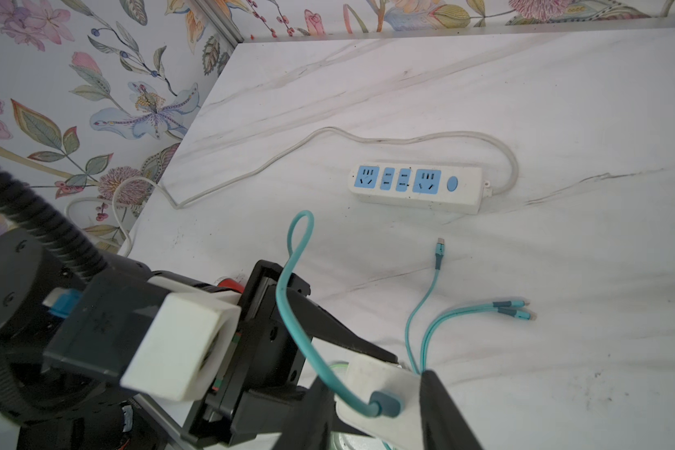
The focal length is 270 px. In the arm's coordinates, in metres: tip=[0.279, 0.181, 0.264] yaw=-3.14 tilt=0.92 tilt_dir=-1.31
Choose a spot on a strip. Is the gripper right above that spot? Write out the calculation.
Strip: at (414, 187)
Going straight down, the gripper lands at: (409, 383)
Error right in the picture ≈ -0.023 m
Error up in the picture ≈ 0.214 m
Picture right, in the arm's axes = (cos(yaw), sin(yaw)) = (cos(-3.14), sin(-3.14)) = (-1.000, -0.002)
Picture up, in the arm's axes = (-sin(yaw), cos(yaw)) = (0.002, -1.000)
Move = error right × picture right + error up × picture up = -0.023 × (-1.000, -0.002) + 0.214 × (0.002, -1.000) = (0.023, -0.214) m
Target = tip + move = (0.279, 0.181) + (0.023, -0.214) = (0.302, -0.033) m
Length of the move = √(0.023² + (-0.214)²) = 0.215 m
Lined up (within 0.02 m)? 0.215 ≥ 0.02, so no
